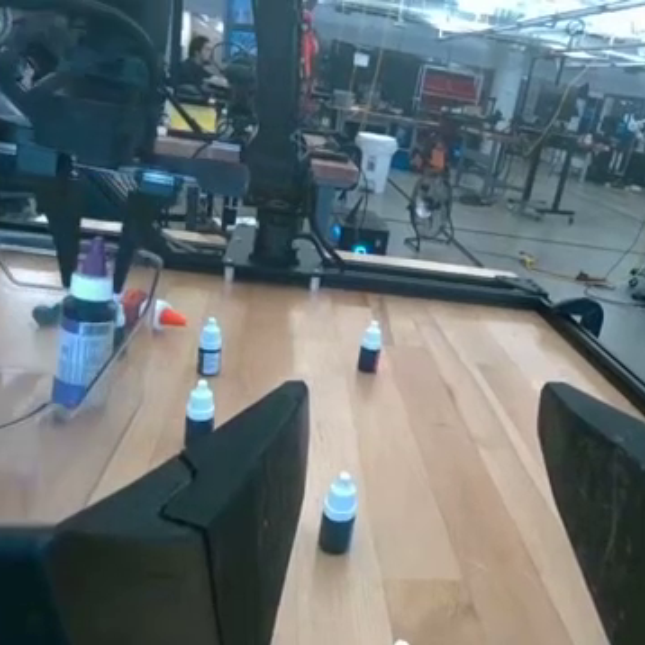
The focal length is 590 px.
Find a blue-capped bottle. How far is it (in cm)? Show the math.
Position in the image: (339, 519)
Edge pixels: (332, 554), (346, 472)
Size in the image = sqrt((346 - 332)**2 + (554 - 472)**2) = 83 px
Physical size ~ 4.9 cm
Distance = focal length * physical size / size in the image = 590 * 4.9 / 83 = 34.8 cm
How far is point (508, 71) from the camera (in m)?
4.66
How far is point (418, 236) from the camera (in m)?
4.12
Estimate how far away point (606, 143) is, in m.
4.77
